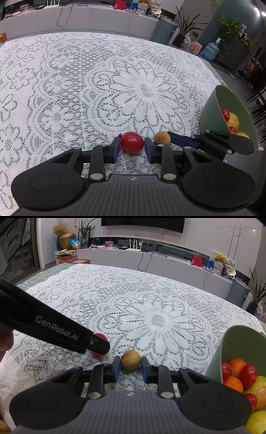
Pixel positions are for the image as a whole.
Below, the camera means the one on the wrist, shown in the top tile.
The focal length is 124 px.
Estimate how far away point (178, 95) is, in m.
0.287
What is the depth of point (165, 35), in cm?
132.3
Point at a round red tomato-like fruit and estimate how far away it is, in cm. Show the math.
Location: (132, 142)
Opposite edges: (132, 131), (132, 154)
Size in the image = 154 − 131 = 23 px
Physical size ≈ 3.0 cm
Distance from the camera = focal length × physical size ÷ size in the image = 124 × 3.0 ÷ 23 = 16.2 cm
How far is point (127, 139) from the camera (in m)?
0.151
